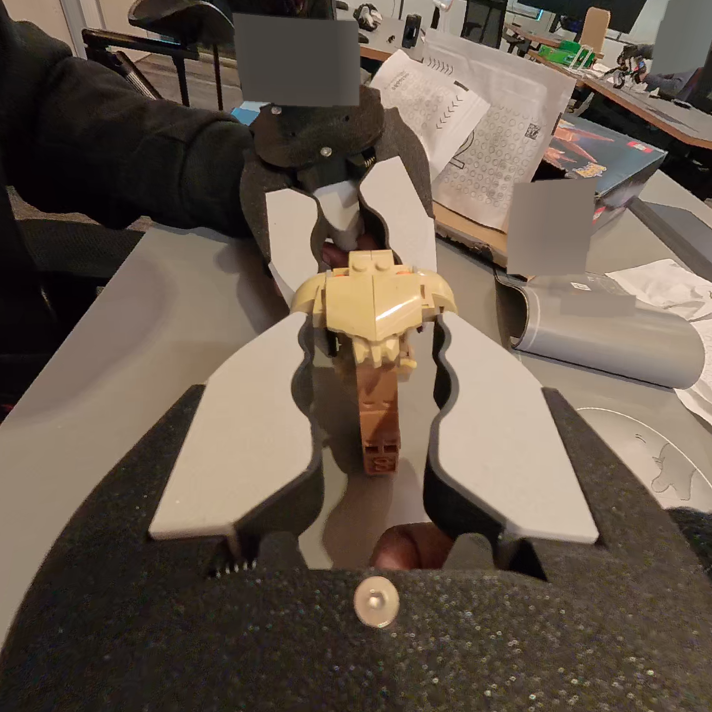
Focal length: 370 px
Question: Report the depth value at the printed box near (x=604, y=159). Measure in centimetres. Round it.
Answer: 40 centimetres

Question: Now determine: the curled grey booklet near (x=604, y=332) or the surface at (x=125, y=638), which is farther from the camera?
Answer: The curled grey booklet near (x=604, y=332)

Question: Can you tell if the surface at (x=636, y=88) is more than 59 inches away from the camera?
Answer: Yep

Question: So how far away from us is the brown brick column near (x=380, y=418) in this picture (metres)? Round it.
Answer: 0.15 metres

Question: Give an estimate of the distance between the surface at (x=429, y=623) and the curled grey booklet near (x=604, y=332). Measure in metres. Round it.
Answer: 0.27 metres

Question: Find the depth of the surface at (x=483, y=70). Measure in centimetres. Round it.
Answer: 33 centimetres

